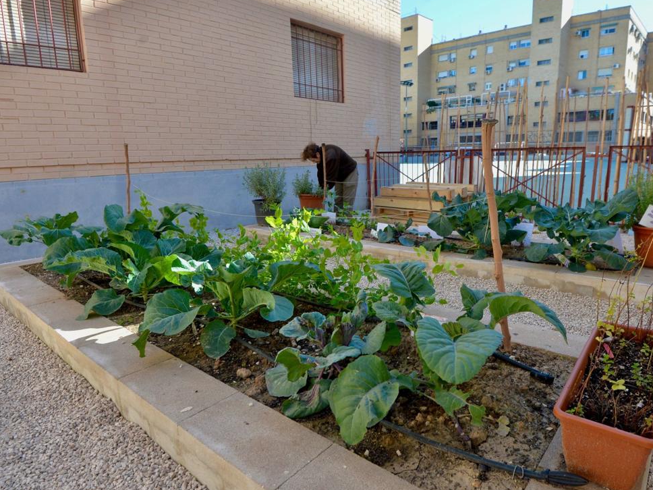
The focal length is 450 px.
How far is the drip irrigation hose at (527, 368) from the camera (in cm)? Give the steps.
Edges: (493, 354), (553, 381)
Real span ~ 27.5 cm
Apparent span = sqrt((553 - 493)**2 + (381 - 354)**2) = 66 px
Depth = focal length * real span / apparent span = 450 * 27.5 / 66 = 187.5 cm
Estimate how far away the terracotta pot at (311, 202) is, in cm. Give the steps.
Edges: (299, 199), (323, 201)
Real span ~ 37.9 cm
Apparent span = sqrt((323 - 299)**2 + (201 - 199)**2) = 24 px
Depth = focal length * real span / apparent span = 450 * 37.9 / 24 = 710.6 cm
